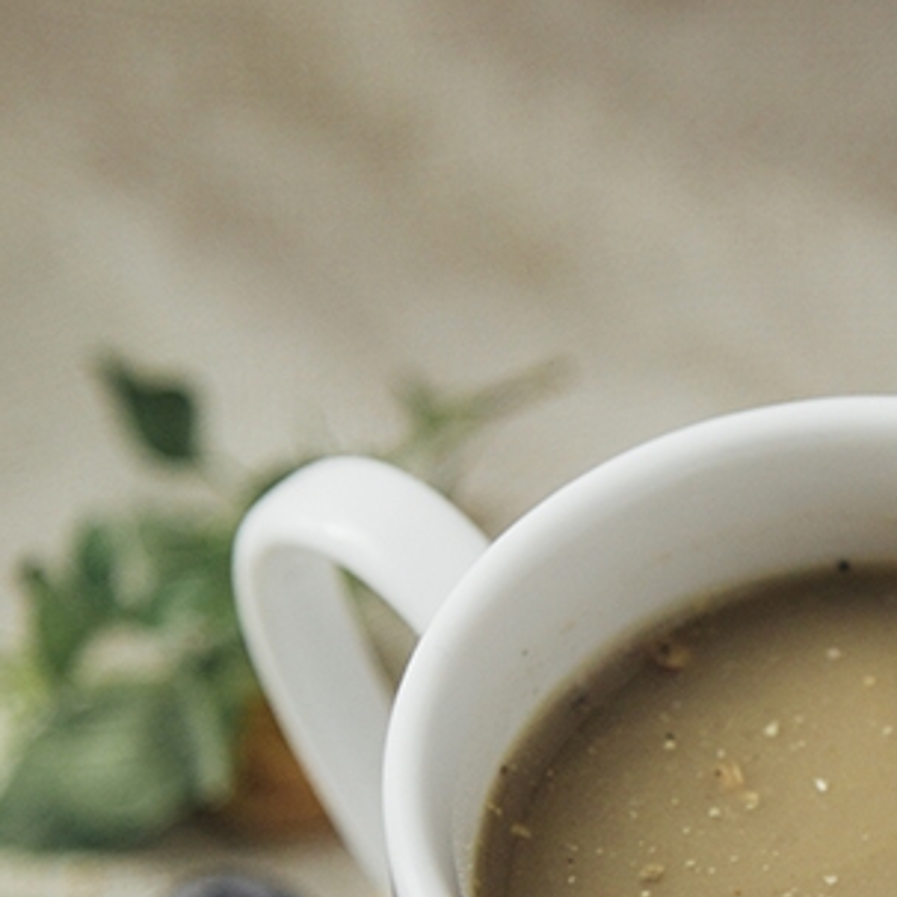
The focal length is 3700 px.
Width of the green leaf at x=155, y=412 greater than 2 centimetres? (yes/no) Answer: No.
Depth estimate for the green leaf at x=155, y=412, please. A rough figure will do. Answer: 41 centimetres.
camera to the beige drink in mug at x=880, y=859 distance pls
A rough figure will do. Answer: 30 centimetres.
